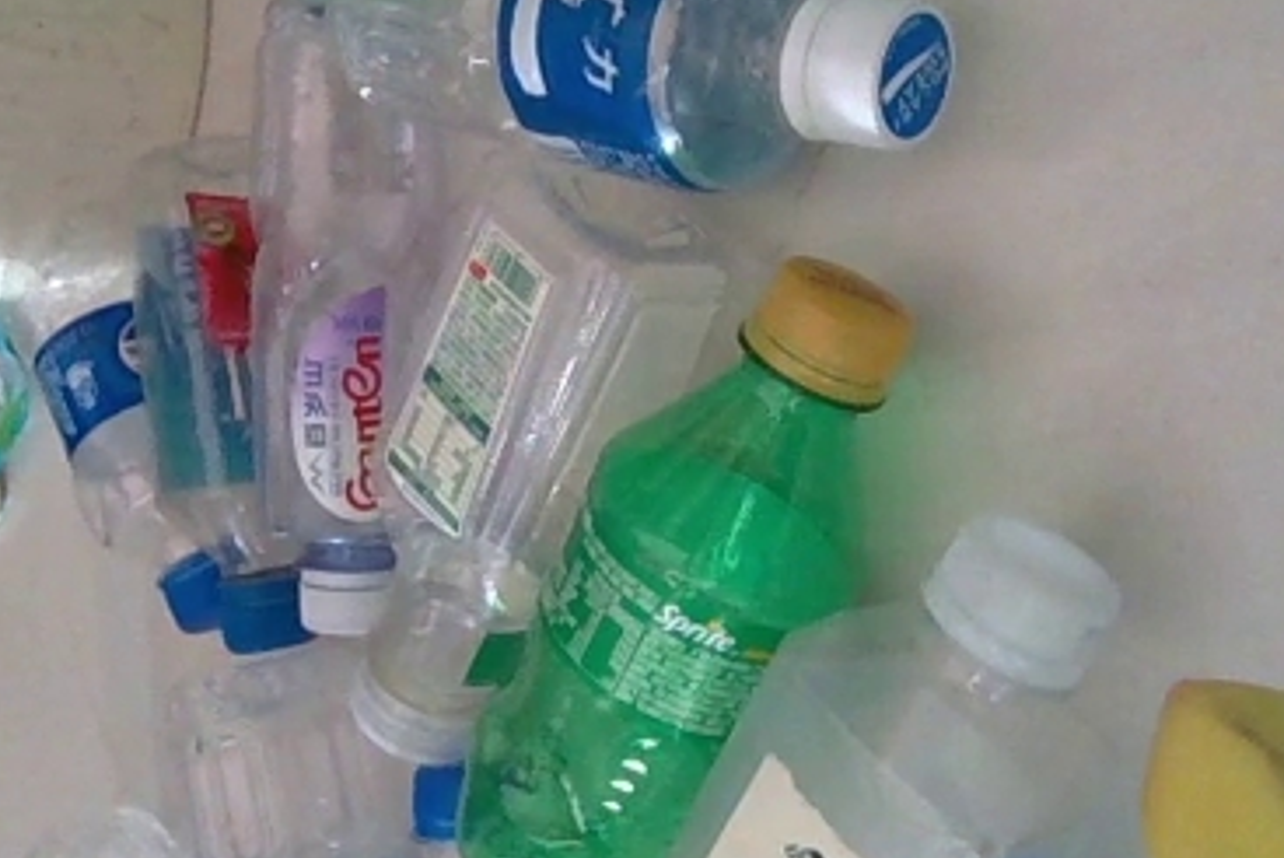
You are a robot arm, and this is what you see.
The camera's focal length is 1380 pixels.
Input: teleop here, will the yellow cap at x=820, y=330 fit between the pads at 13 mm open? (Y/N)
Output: N
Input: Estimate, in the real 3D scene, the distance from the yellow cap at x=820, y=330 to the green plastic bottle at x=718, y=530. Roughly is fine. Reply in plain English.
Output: That's roughly 44 mm.
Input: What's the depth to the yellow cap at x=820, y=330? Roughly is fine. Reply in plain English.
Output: About 265 mm from the camera.
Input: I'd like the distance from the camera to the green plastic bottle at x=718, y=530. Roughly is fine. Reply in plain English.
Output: 270 mm or so.
